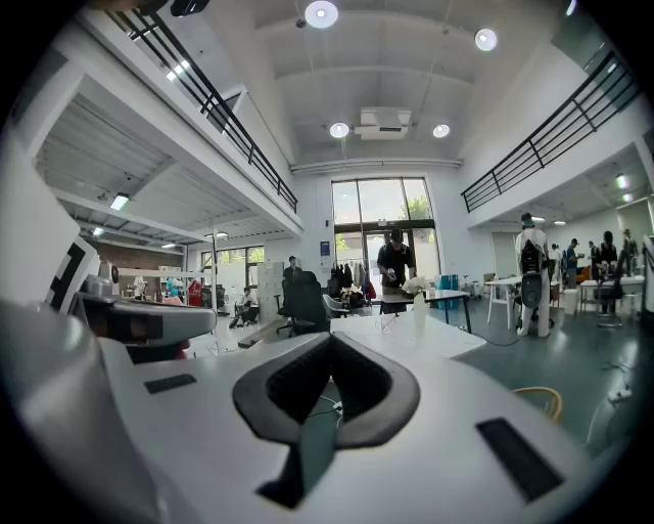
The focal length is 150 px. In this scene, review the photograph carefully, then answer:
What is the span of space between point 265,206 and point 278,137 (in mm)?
2557

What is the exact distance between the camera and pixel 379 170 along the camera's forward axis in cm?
466.3

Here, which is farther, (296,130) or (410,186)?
(410,186)

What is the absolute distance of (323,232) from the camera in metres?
4.736

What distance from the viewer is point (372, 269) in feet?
15.234

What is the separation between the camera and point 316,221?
4.806 metres

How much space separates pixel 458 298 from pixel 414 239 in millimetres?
3413

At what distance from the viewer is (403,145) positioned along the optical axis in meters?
4.288

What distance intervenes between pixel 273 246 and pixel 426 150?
6.181 metres

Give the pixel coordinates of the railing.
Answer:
[551, 133]

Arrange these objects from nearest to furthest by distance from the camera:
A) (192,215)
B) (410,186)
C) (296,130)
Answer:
(192,215), (296,130), (410,186)

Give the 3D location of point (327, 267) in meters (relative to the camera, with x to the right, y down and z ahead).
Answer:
(-0.091, 0.225, 4.586)

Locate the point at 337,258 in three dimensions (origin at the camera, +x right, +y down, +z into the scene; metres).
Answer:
(0.222, -0.052, 4.776)

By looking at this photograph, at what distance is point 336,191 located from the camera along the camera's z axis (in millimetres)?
5066

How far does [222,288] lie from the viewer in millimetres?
4743

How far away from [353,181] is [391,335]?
17.556 feet

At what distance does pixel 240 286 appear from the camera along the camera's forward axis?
4.840 m

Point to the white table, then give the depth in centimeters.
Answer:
[440, 337], 60.1 centimeters

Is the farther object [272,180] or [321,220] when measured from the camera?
[321,220]
